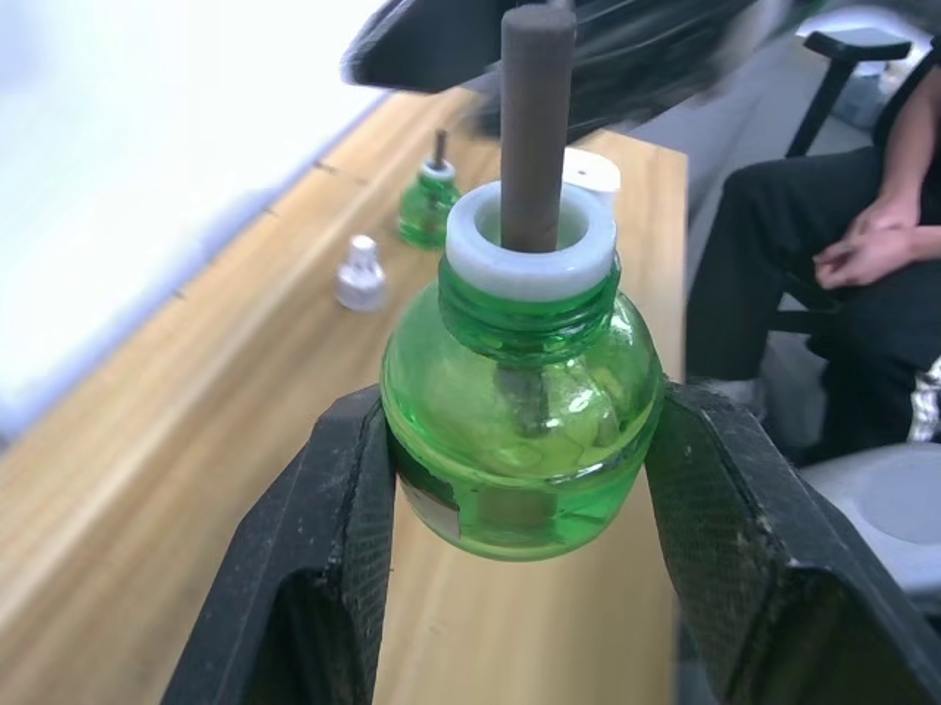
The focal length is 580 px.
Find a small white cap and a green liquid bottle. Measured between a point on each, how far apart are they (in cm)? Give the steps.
Small white cap: pixel (359, 273), depth ≈ 32.9 cm
Green liquid bottle: pixel (518, 428), depth ≈ 7.5 cm
Difference in the image plane ≈ 8.7 cm
Depth difference = 32.9 − 7.5 = 25.4 cm
Distance = √(difference in the image plane² + depth difference²) = √(8.7² + 25.4²) = 26.8 cm
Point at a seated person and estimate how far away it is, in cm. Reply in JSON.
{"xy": [825, 250], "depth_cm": 87.9}
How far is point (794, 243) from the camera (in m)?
0.90
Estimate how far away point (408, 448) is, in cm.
8.1
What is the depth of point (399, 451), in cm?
8.4
